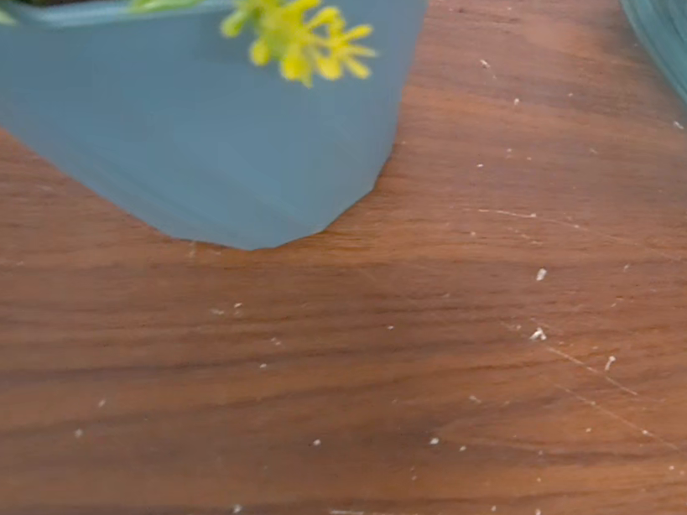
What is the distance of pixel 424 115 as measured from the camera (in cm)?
24.1

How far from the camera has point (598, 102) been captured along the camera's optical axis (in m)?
0.237

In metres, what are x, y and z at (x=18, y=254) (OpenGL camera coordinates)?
(-0.101, 0.000, -0.232)

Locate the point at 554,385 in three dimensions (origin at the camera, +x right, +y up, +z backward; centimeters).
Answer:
(7.7, -4.5, -19.6)

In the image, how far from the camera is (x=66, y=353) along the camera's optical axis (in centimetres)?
21.8

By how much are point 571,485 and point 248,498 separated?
4.22 inches

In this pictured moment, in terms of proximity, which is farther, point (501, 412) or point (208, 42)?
point (501, 412)

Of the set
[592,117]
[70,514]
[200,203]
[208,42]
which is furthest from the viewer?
[592,117]

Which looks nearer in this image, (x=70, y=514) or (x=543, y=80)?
(x=70, y=514)

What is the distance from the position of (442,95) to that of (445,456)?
0.457ft

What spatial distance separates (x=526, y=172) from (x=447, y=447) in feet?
0.358

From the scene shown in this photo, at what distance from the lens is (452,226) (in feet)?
0.729

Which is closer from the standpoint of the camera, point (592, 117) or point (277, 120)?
point (277, 120)

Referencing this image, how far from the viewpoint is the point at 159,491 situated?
200 millimetres

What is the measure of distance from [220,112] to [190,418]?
0.108m

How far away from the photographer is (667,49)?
20.8 cm

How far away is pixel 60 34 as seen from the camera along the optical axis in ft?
0.364

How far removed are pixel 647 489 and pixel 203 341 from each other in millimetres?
164

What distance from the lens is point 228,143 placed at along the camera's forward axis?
147 mm

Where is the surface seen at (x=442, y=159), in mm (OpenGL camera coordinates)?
(42, 37, -233)

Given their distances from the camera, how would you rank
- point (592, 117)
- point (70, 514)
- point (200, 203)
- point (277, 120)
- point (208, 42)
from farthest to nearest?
point (592, 117) → point (70, 514) → point (200, 203) → point (277, 120) → point (208, 42)

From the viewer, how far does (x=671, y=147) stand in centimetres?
22.7

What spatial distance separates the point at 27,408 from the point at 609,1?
278 millimetres
